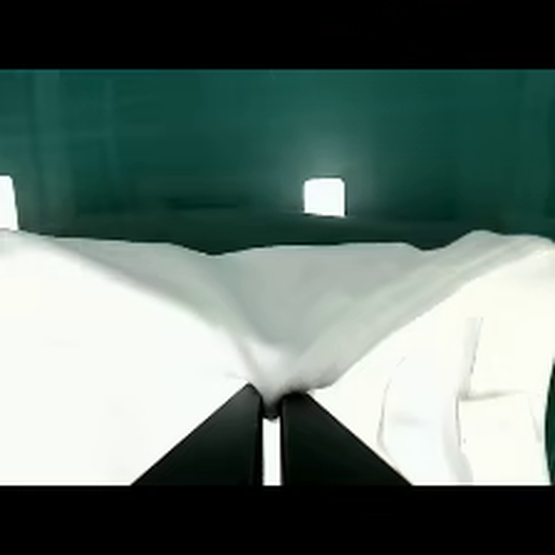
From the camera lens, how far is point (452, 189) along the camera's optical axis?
10.18 inches

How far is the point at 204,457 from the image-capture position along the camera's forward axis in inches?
4.50

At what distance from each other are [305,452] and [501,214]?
0.608 feet

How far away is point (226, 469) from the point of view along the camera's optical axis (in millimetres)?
110

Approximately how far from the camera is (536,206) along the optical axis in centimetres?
25.0

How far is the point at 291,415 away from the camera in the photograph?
0.448 ft

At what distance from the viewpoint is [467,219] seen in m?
0.260

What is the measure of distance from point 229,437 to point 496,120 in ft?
0.659

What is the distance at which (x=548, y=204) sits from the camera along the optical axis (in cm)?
24.8

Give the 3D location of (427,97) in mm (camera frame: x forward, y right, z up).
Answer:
(253, 83, 94)

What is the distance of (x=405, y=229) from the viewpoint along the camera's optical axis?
0.871ft

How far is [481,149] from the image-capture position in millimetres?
252

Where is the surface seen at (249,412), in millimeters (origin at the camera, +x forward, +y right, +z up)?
(138, 2, -25)

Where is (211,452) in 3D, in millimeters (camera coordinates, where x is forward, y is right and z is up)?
(116, -6, -30)

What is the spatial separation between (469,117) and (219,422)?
193mm
